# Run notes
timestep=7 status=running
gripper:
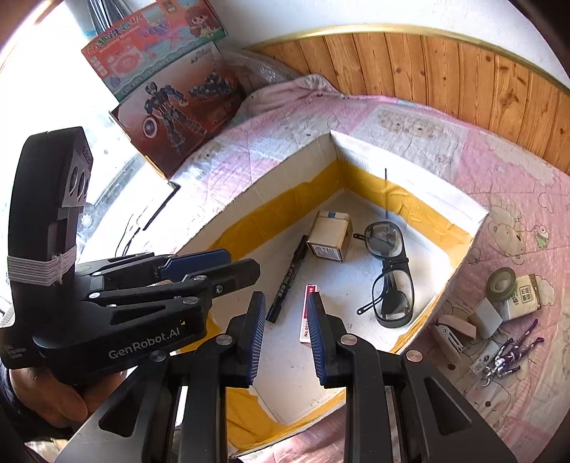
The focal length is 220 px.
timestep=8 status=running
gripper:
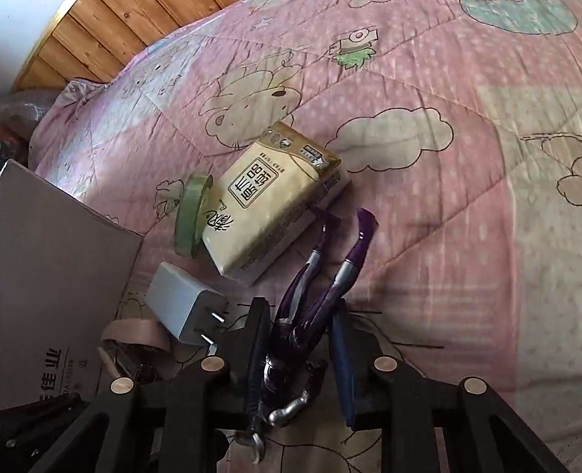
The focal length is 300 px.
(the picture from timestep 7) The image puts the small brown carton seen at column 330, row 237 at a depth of 26.8 cm.
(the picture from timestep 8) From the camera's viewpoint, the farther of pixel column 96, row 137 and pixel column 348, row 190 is pixel column 96, row 137.
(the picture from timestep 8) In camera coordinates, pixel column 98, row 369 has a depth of 18.0 cm.
